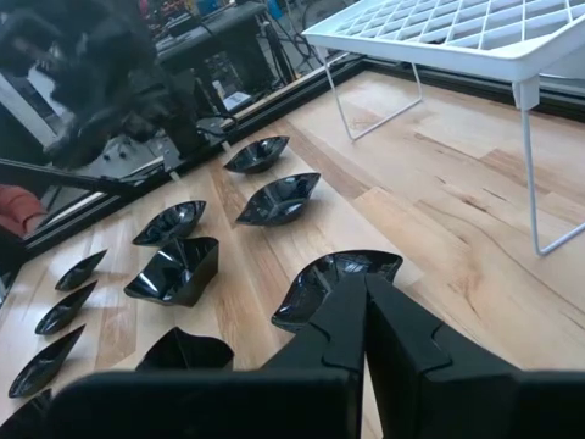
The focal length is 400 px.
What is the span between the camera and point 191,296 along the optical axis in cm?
42.6

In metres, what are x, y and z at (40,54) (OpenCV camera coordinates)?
(-0.264, -0.174, 0.438)

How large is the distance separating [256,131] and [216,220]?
29.2cm

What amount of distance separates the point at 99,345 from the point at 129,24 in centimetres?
37.6

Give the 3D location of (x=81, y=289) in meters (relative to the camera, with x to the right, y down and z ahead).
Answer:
(-0.285, 0.095, 0.558)

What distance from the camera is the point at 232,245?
1.587 feet

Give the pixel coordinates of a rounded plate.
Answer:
(338, 274)

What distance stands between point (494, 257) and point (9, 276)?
79.4 cm

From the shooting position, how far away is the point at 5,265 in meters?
0.745

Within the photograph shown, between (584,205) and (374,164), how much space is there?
230 millimetres

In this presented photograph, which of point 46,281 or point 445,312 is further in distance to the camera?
point 46,281

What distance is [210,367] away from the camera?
32.5cm

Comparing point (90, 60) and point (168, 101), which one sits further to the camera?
point (168, 101)

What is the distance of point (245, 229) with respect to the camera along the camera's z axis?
497mm

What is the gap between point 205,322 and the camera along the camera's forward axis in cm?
39.5

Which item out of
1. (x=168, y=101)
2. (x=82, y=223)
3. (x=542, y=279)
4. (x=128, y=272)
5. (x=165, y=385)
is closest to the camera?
(x=165, y=385)

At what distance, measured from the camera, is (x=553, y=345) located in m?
0.225

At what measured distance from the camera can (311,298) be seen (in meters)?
0.318
